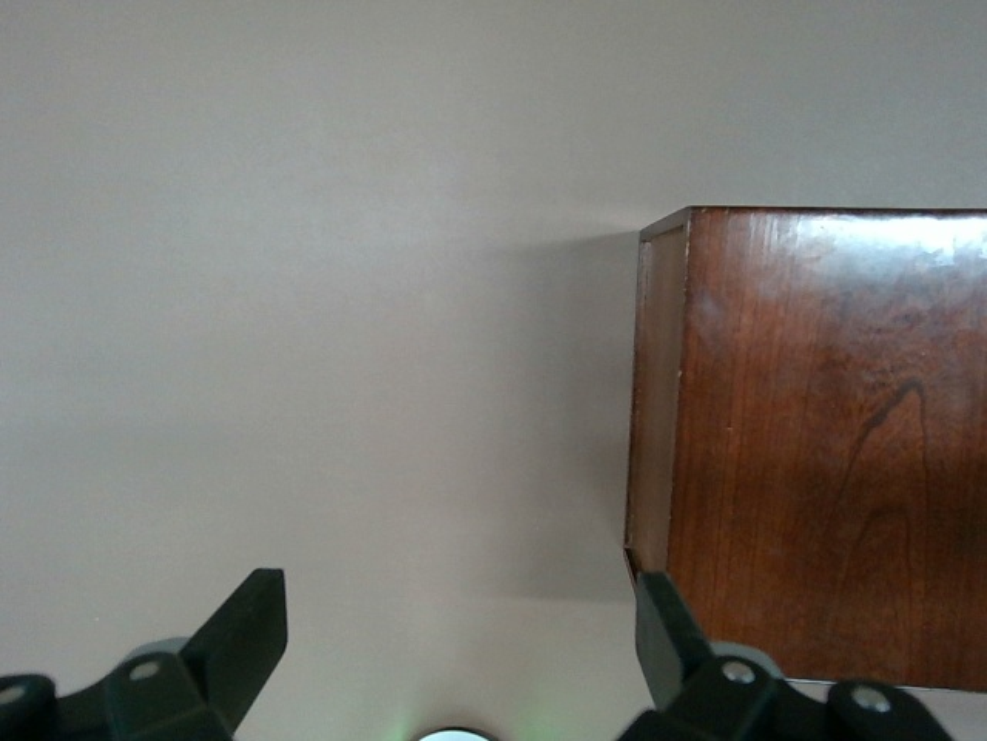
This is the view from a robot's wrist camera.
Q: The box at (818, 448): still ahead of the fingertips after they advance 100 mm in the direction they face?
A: yes
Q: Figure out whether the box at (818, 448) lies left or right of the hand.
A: right
